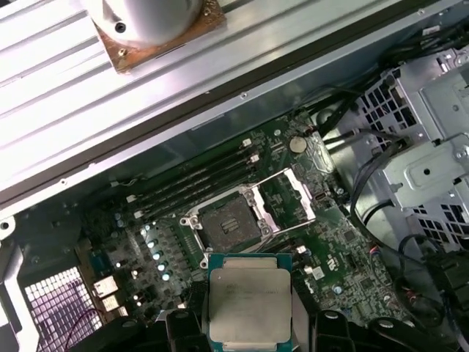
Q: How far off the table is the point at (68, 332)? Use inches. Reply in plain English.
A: It's 4.0 inches up.
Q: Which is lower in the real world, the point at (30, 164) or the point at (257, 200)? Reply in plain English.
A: It's the point at (30, 164).
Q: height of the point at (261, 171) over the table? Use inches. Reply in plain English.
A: Its height is 0.6 inches.
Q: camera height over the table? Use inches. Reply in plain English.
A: It's 14.2 inches up.
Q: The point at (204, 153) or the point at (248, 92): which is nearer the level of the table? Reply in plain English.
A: It's the point at (204, 153).
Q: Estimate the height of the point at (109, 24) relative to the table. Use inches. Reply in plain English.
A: Its height is 1.3 inches.
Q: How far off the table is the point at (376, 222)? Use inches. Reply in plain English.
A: Its height is 0.0 inches.
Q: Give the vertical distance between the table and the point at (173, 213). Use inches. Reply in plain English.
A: Its height is 0.7 inches.
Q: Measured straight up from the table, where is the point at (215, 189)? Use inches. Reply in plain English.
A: Its height is 0.7 inches.
